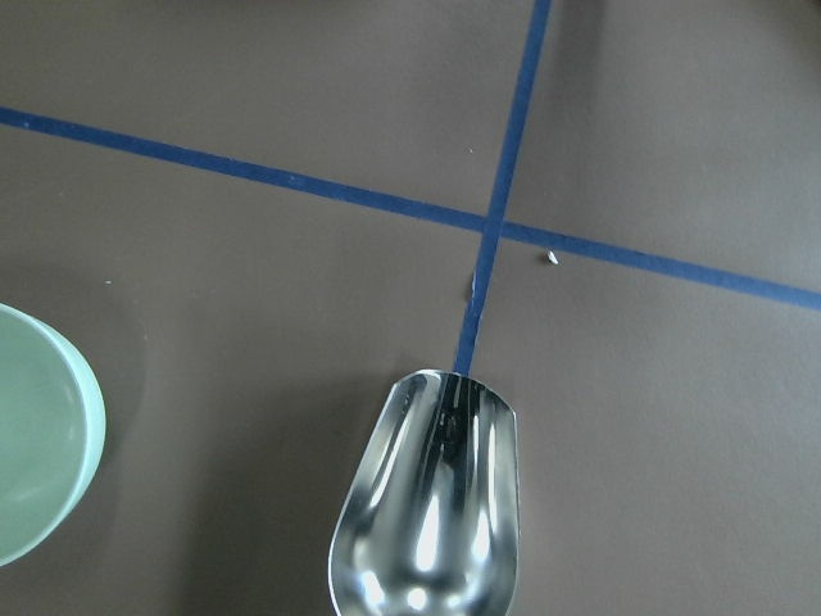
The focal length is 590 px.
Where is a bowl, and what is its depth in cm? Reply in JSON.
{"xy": [53, 413], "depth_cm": 34.0}
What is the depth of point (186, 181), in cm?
35.2
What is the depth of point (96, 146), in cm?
35.4
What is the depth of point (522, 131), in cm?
35.5
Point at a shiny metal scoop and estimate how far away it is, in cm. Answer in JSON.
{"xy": [426, 538], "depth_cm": 31.0}
